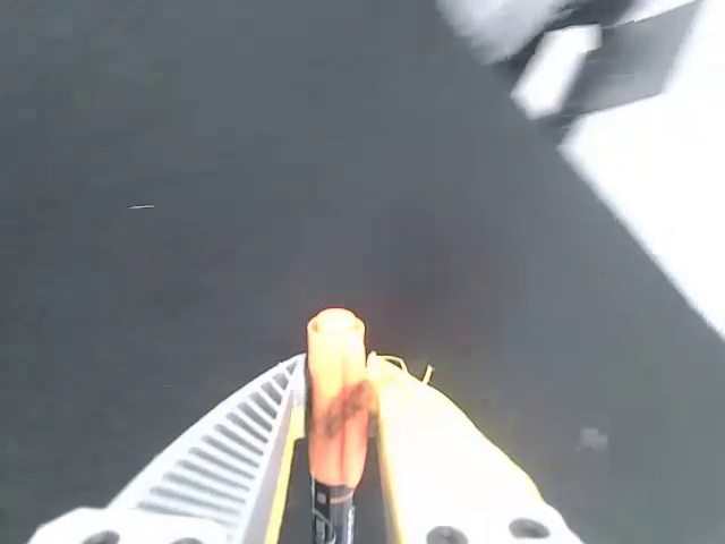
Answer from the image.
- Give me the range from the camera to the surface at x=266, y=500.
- 8.9 centimetres from the camera.
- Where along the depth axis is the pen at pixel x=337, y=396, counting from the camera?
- Around 12.7 centimetres.
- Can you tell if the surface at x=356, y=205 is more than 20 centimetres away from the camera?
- yep
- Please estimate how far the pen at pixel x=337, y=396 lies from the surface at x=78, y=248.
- That's roughly 22.1 centimetres.
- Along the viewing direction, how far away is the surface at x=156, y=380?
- Its depth is about 30.1 centimetres.
